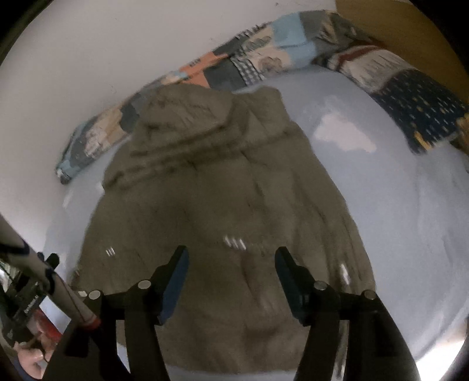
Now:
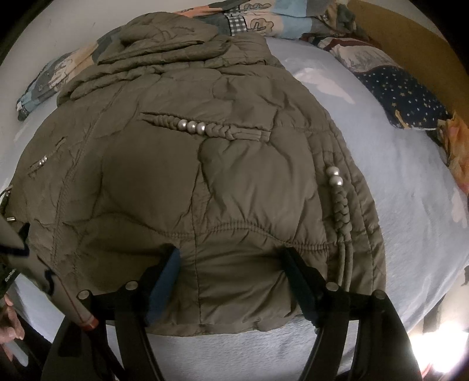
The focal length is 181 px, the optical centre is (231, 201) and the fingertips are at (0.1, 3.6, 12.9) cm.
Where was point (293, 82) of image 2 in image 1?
[312, 165]
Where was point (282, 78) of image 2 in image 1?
[302, 163]
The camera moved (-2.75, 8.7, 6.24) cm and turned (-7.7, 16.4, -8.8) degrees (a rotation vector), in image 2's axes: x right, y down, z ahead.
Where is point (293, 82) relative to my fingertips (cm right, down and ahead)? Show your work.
In image 1: (312, 165)
Lens distortion: too large to triangulate
Estimated depth ≈ 20.2 cm
Right of the camera ≈ 8.7 cm
Down from the camera ≈ -16.8 cm
From the fingertips = (right, down, depth) − fingertips = (8.7, -16.8, 20.2) − (0.1, 3.6, 12.9) = (8.6, -20.4, 7.3) cm
Between the fingers? no
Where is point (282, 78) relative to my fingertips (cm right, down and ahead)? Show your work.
In image 1: (302, 163)
Lens distortion: too large to triangulate
Estimated depth ≈ 20.5 cm
Right of the camera ≈ 7.2 cm
Down from the camera ≈ -17.5 cm
From the fingertips = (right, down, depth) − fingertips = (7.2, -17.5, 20.5) − (0.1, 3.6, 12.9) = (7.1, -21.1, 7.6) cm
Between the fingers? no
